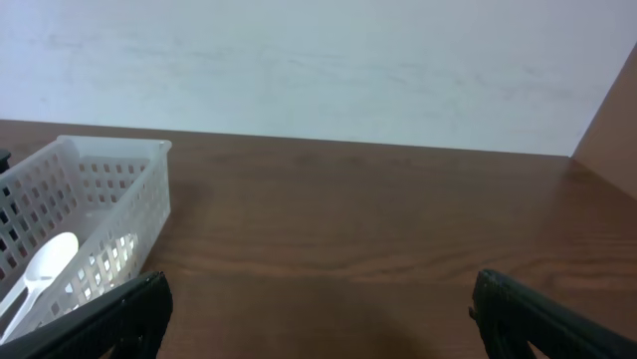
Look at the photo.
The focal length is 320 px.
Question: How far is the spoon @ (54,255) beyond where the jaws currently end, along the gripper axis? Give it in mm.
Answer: It's 167 millimetres.

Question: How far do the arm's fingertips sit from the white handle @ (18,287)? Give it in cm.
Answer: About 30.9 centimetres from the white handle @ (18,287).

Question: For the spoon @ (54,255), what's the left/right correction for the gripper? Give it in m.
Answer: Roughly 0.244 metres left for the spoon @ (54,255).

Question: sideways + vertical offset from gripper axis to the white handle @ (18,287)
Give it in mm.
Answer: The gripper should go 250 millimetres left and 124 millimetres down.

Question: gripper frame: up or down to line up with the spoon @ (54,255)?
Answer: In gripper coordinates, pointing straight at the spoon @ (54,255) requires the gripper to move down.

